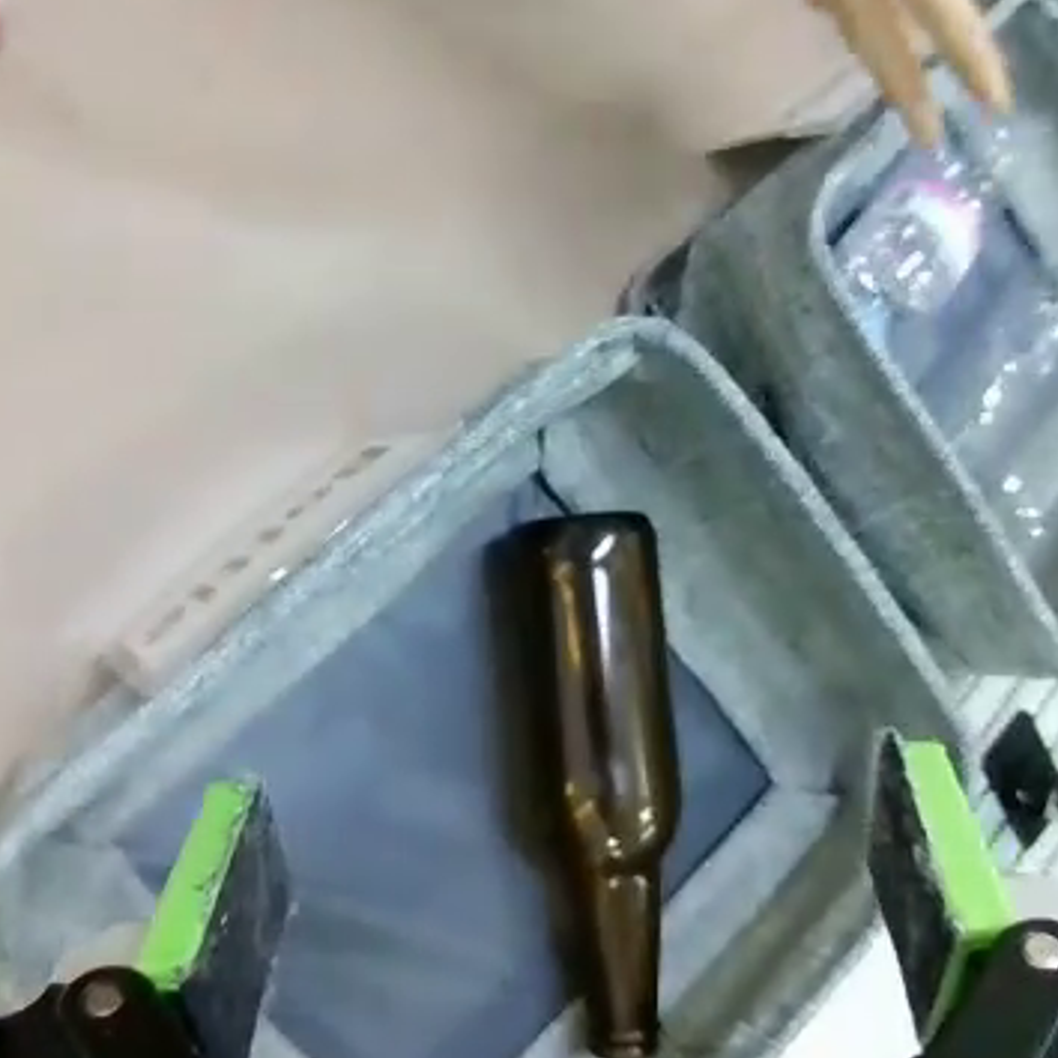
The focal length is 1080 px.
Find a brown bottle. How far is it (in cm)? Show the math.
Position in the image: (590, 566)
Endpoints: (558, 793), (677, 781)
Size in the image = √((677 - 558)² + (793 - 781)²) = 120 px
Actual size ≈ 4.1 cm
Depth = focal length × actual size / size in the image = 1080 × 4.1 / 120 = 36.9 cm
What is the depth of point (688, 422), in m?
0.371
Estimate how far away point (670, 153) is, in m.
0.463
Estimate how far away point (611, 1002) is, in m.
0.350
